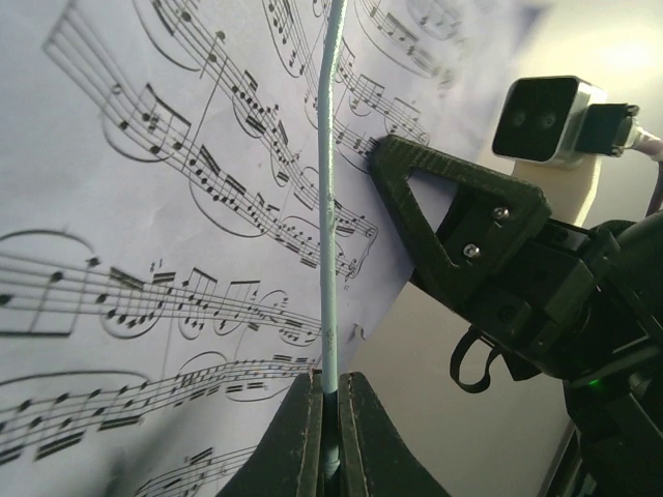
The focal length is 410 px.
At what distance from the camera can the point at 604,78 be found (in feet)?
1.54

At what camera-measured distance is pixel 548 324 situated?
0.553 ft

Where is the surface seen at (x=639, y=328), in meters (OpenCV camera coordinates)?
(0.164, 0.040, 0.212)

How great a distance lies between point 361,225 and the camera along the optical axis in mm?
164

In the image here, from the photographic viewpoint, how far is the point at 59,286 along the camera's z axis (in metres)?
0.08

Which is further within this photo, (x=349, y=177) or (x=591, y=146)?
(x=591, y=146)

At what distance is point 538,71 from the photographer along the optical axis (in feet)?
1.50

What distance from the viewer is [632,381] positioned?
0.21 metres

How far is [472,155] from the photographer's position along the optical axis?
7.76 inches

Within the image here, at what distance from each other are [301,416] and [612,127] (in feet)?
0.64

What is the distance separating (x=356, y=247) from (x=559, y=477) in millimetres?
643

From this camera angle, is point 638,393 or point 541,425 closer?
point 638,393

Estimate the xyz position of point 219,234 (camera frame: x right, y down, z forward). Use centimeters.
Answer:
(-3.5, -0.6, 13.0)

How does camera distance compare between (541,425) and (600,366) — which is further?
(541,425)

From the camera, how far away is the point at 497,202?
0.18m

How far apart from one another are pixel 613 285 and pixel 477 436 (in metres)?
0.47

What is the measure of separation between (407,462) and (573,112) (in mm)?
193

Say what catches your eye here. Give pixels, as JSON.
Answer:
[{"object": "thin wire", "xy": [326, 207]}]
